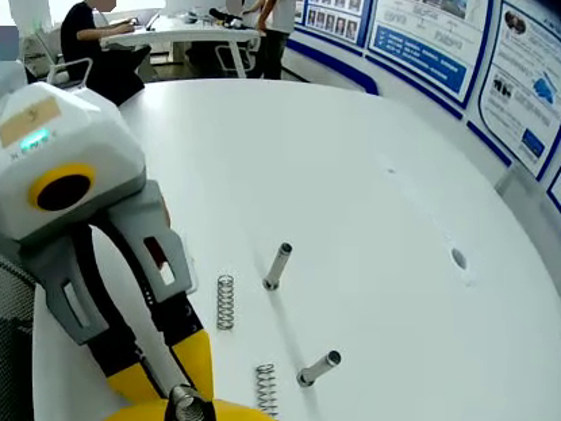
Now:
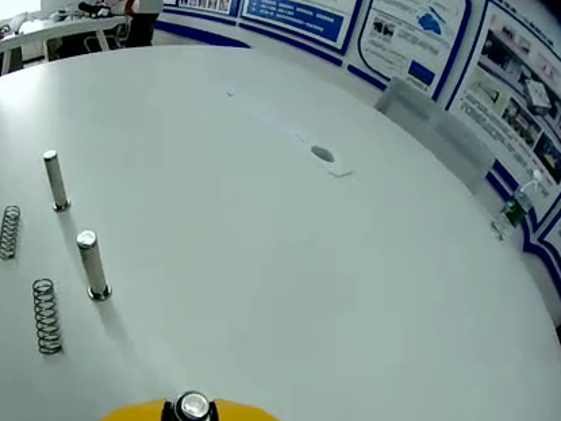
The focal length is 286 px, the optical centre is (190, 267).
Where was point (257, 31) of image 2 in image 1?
[383, 67]
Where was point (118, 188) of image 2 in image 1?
[318, 279]
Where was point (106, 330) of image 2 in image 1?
[307, 414]
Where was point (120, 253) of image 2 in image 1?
[322, 348]
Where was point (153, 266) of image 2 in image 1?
[344, 364]
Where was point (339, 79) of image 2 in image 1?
[462, 138]
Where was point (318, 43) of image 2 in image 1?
[441, 92]
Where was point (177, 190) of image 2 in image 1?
[363, 290]
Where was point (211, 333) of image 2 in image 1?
out of view
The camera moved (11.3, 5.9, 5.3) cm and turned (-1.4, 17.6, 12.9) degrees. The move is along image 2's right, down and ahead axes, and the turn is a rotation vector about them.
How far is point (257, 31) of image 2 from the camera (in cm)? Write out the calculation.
Same point in image 1: (383, 67)
Lens distortion: too large to triangulate
Estimated depth ≈ 188.3 cm
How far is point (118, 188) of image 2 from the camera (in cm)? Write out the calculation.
Same point in image 1: (318, 279)
Lens distortion: too large to triangulate
Estimated depth ≈ 25.9 cm
